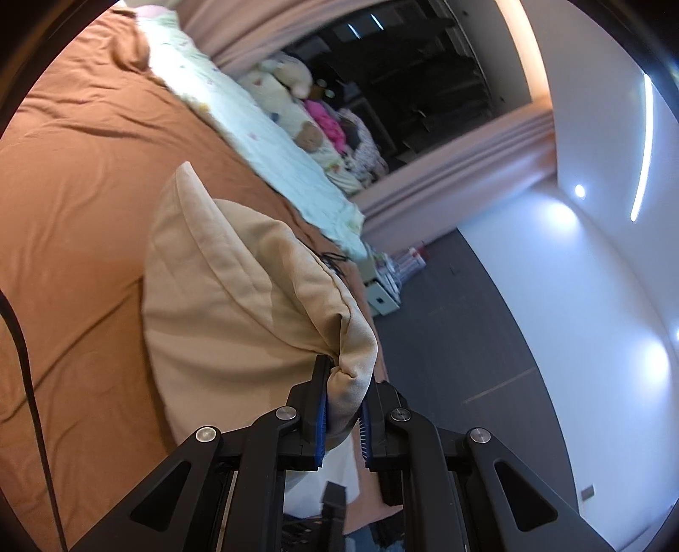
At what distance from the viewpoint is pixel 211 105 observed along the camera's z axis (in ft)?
1.822

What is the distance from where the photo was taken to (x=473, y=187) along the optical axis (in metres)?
1.470

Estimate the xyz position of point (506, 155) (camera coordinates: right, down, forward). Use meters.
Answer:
(1.077, -0.884, 1.255)

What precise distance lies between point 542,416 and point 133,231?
1.750 meters

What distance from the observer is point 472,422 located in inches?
47.04

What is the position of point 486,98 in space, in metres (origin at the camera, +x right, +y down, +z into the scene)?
(1.045, -1.384, 1.246)

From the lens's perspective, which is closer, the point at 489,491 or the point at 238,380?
the point at 489,491

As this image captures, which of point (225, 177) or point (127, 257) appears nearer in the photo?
point (127, 257)

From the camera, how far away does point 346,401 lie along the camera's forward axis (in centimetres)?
8.4

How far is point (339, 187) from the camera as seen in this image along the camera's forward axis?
4.859ft

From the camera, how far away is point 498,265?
152.4 centimetres

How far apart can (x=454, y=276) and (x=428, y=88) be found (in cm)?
131.1

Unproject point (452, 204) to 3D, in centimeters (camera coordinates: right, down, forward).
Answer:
(75.9, -59.2, 157.1)

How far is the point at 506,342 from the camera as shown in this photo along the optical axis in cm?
129.7

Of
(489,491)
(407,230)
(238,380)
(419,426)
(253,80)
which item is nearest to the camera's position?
(489,491)

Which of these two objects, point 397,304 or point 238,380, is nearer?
point 238,380

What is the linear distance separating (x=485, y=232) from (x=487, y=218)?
13.9 centimetres

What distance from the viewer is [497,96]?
1.266m

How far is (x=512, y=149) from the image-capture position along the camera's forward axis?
1.209 m

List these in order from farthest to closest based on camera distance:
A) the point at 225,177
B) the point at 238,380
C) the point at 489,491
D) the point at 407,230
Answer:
the point at 407,230, the point at 225,177, the point at 238,380, the point at 489,491

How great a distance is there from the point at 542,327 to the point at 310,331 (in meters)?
1.645

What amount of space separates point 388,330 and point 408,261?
495 millimetres

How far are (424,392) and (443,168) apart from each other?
133.3 cm
